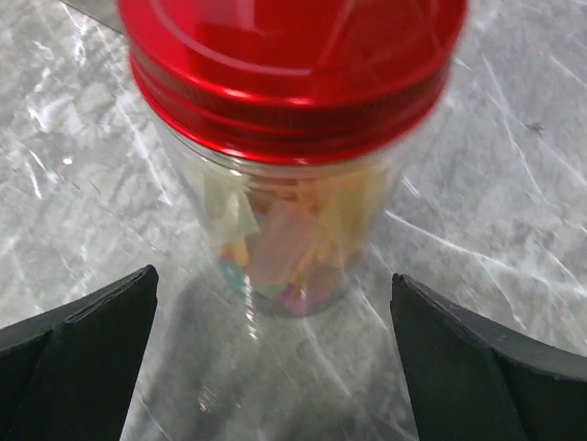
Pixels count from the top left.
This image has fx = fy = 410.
- is point <370, 419> closer than 30 cm to the camera
Answer in JSON.
- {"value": true}
- How far from point <23, 281> is point <250, 136> (cm)? Answer in JSON.
- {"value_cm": 16.1}
- Could you check if point <318, 259> is closer to the camera than 9.7 cm? Answer in JSON.
- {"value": false}
- What distance is there between point <228, 100> and point <80, 242> (cm)? Answer in JSON.
- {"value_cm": 15.2}
- Say the depth of point <167, 38>. Measure in cm. Answer in JSON.
- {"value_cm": 6.4}
